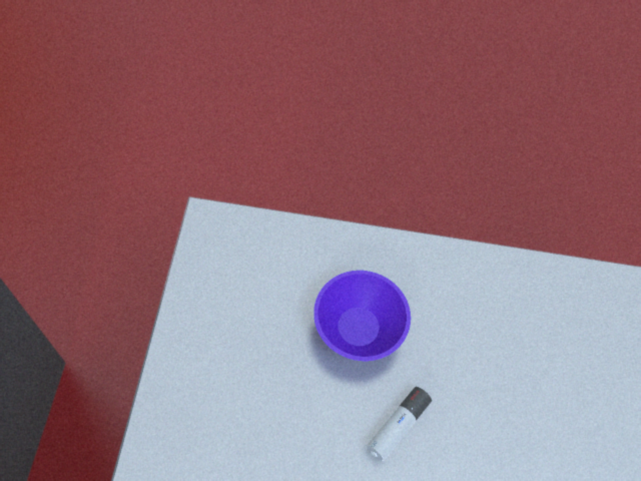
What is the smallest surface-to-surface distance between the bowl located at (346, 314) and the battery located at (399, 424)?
3.6 centimetres
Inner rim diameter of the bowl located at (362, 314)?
7.5 centimetres
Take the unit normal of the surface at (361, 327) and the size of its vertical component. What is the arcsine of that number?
90°
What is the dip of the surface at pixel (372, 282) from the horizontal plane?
59°
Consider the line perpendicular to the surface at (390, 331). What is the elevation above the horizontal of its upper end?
37°
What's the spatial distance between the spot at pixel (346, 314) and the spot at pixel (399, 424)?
10.9 centimetres
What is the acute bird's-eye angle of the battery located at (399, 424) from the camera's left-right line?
49°
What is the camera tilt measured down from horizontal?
61°
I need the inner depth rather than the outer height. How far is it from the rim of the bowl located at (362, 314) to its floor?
2.8 centimetres
